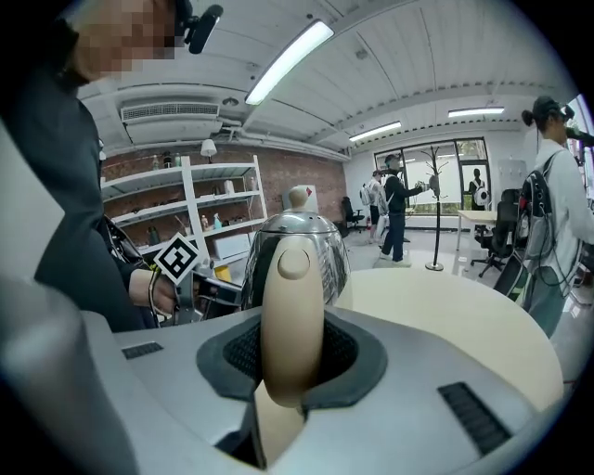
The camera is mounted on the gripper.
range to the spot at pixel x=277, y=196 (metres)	3.15
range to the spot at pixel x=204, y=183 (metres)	2.11
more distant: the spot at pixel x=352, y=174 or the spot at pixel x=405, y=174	spot at pixel x=352, y=174
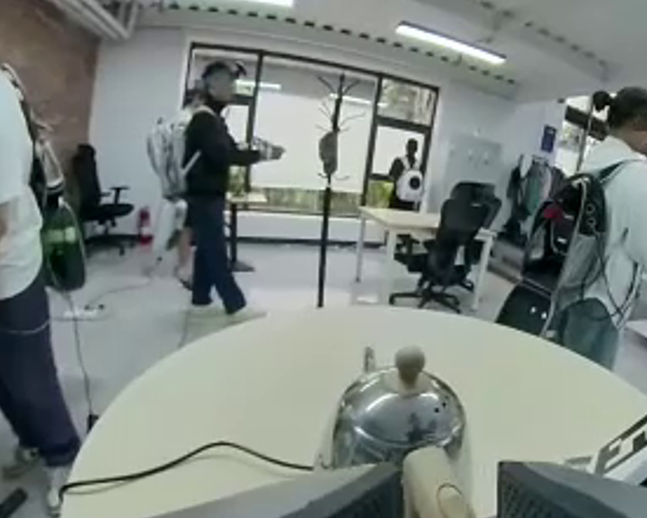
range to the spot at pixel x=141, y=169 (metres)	4.82
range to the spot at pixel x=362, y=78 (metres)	5.00
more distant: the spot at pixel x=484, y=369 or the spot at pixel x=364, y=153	spot at pixel x=364, y=153
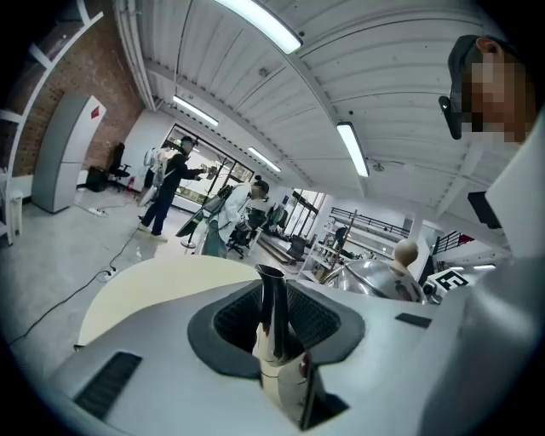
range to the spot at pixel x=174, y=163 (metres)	1.63
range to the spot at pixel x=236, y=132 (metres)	3.41
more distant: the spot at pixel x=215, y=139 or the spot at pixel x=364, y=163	spot at pixel x=215, y=139
